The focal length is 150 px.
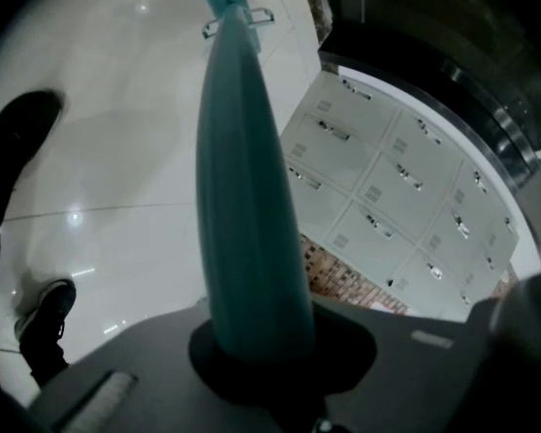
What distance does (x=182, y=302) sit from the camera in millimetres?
798

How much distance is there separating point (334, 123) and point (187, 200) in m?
0.724

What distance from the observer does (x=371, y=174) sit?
0.573m

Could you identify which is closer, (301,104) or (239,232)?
(239,232)

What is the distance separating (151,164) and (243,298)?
41.2cm

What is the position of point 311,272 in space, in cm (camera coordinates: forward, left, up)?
(113.0, -34.1, -46.5)

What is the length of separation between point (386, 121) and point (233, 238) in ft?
2.814

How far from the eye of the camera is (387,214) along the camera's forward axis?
0.560 m

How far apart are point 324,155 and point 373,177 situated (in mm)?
250

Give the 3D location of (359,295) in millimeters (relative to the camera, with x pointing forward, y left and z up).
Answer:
(988, -727, -648)

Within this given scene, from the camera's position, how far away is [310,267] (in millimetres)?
1130

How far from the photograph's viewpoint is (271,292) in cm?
5.6

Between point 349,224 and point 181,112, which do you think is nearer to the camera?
point 181,112

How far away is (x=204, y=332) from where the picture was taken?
2.14 inches

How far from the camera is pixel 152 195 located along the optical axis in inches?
13.55

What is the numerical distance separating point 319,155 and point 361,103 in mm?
354

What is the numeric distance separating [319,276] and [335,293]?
0.705 ft

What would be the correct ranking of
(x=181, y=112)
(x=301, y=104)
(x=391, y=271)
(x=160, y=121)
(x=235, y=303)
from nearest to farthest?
(x=235, y=303) < (x=160, y=121) < (x=181, y=112) < (x=391, y=271) < (x=301, y=104)

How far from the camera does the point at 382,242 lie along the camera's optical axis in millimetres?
576

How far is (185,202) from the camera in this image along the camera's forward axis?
466 millimetres

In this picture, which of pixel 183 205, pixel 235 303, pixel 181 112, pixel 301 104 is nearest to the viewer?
pixel 235 303

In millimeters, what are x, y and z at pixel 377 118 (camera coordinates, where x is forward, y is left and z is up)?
(529, -502, 473)

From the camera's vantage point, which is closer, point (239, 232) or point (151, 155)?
point (239, 232)
